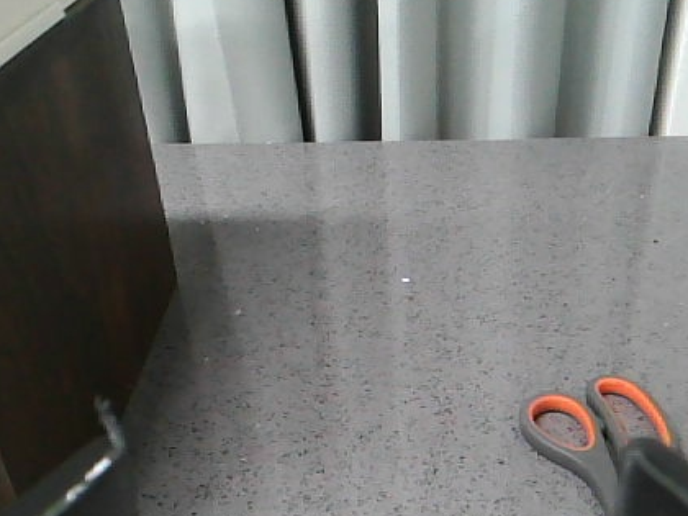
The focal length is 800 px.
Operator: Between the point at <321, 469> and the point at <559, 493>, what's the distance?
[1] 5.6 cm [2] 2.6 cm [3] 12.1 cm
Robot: 3
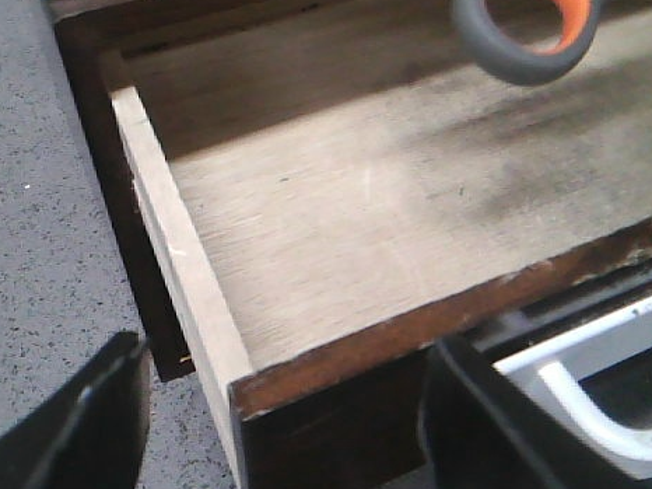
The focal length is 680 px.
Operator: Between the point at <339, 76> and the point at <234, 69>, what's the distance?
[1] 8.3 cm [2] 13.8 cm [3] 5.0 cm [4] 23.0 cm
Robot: 3
